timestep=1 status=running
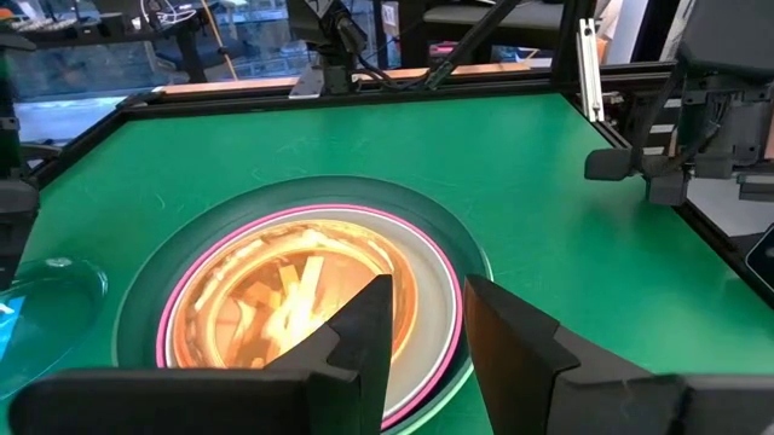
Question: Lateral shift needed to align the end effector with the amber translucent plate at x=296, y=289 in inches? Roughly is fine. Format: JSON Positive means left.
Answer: {"left_in": 3}

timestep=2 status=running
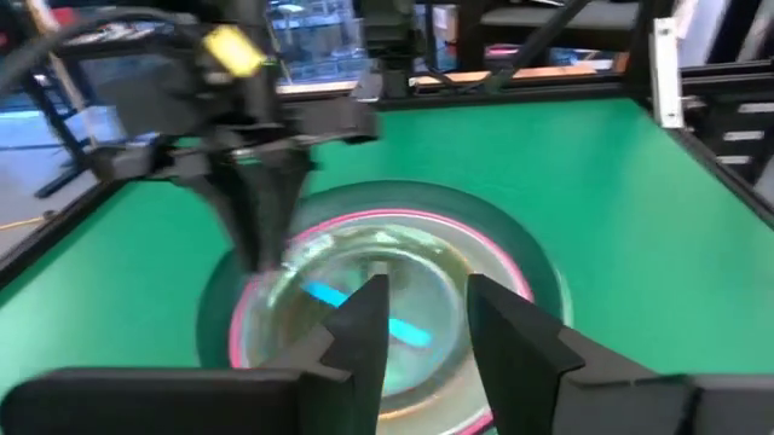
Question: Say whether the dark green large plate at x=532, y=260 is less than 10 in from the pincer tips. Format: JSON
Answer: {"estimate": true}

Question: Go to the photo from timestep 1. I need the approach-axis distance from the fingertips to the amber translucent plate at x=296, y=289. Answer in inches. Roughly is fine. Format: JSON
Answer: {"estimate_in": 6}

